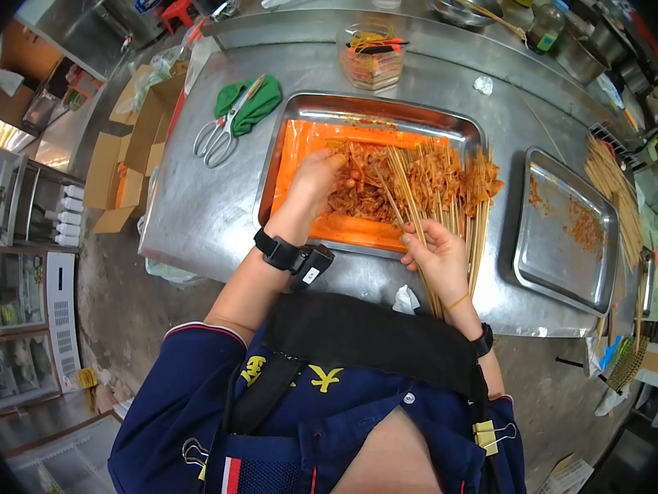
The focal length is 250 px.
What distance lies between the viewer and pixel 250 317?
29.9cm

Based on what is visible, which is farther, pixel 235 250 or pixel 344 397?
pixel 235 250

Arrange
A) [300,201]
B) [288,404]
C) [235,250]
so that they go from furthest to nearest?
[235,250]
[300,201]
[288,404]

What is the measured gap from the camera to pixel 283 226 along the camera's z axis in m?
0.305

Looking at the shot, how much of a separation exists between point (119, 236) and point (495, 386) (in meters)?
1.993

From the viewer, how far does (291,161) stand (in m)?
0.443

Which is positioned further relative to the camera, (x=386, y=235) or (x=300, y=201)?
(x=386, y=235)

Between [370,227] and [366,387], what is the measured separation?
27.2 cm

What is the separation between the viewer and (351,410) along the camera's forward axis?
5.43 inches

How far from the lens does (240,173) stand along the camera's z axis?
1.533ft

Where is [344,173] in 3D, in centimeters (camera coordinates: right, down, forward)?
(2.4, -11.0, 36.9)

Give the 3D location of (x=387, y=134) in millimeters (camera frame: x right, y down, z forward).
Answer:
(111, -209, 434)

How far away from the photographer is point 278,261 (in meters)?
0.311

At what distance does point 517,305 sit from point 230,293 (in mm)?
498

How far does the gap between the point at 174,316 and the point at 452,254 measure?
137.0 centimetres

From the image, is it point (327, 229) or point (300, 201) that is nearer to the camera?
point (300, 201)

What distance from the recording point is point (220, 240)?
0.454 meters

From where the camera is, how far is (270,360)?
0.190 metres

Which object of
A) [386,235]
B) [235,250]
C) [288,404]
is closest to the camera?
[288,404]

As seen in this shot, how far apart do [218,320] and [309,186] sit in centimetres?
20.2

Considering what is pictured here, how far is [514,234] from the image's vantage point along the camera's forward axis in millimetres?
395

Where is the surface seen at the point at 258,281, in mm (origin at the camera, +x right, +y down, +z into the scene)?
(-88, 43, 306)

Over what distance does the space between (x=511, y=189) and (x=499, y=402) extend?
0.394m
